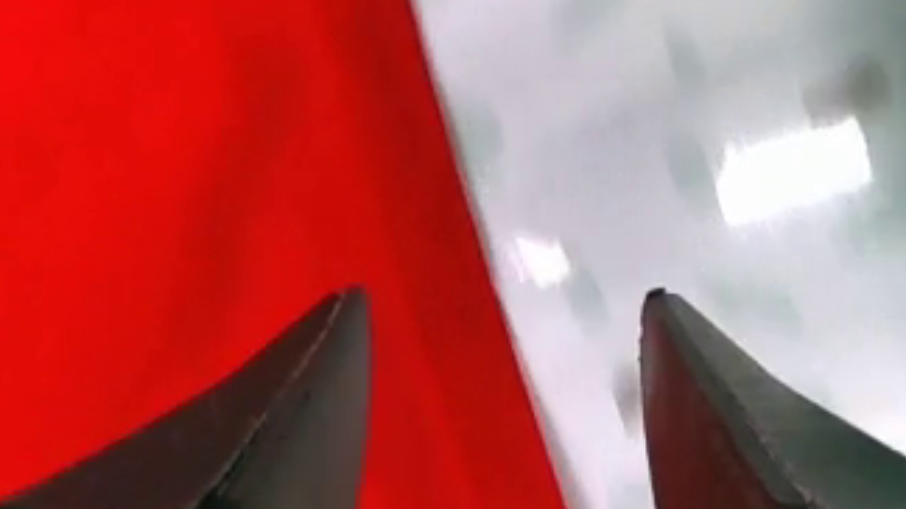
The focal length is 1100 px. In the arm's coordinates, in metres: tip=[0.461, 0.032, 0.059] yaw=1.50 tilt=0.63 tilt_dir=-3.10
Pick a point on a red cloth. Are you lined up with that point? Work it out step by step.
Red cloth: at (15, 88)
Going straight down, the gripper lands at: (523, 227)
Gap right in the image ≈ -0.087 m
Gap up in the image ≈ 0.025 m
Image right, in the arm's axes = (cos(yaw), sin(yaw)) = (cos(1.50), sin(1.50)) = (0.071, 0.997)
Image up, in the arm's axes = (-sin(yaw), cos(yaw)) = (-0.997, 0.071)
Move = gap right · image right + gap up · image up = -0.087 · (0.071, 0.997) + 0.025 · (-0.997, 0.071) = (-0.031, -0.085) m
Goal = tip + move = (0.461, 0.032) + (-0.031, -0.085) = (0.430, -0.053) m
Distance to move = √((-0.031)² + (-0.085)²) = 0.090 m
Lined up (within 0.02 m)? 0.090 ≥ 0.02, so no
